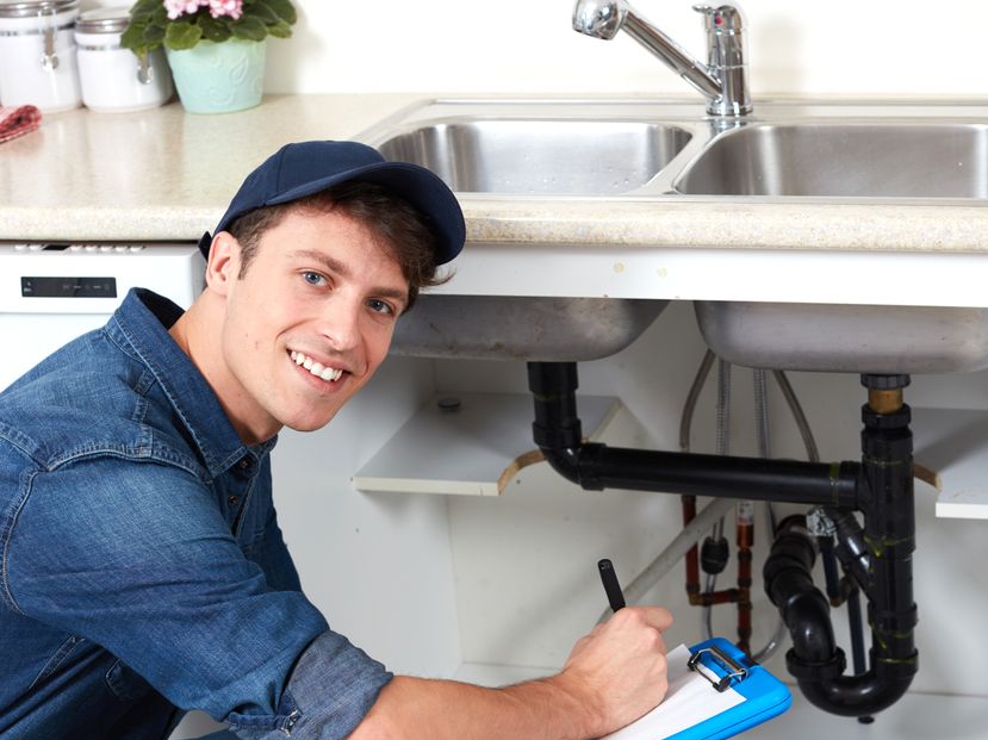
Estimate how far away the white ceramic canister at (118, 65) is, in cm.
215.6
